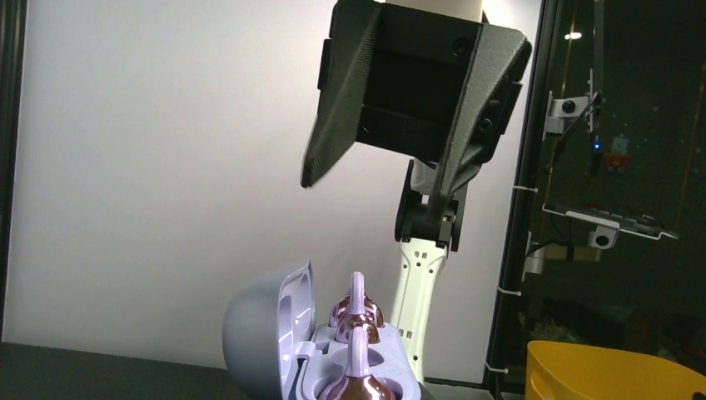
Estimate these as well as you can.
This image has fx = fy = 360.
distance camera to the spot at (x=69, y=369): 62.0 centimetres
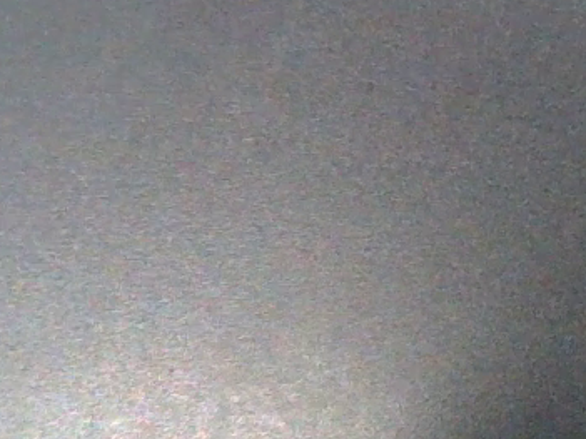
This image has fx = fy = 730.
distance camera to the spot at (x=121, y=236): 14.6 centimetres
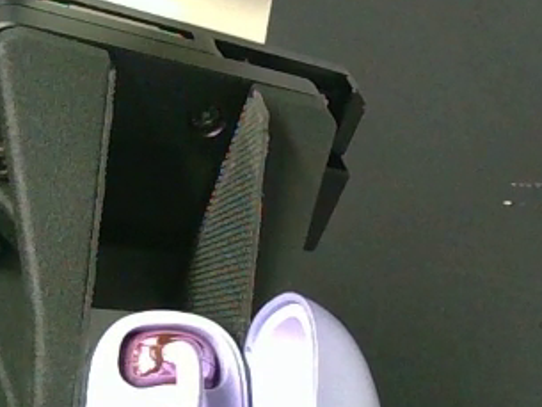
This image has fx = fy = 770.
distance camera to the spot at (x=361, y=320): 50.5 centimetres
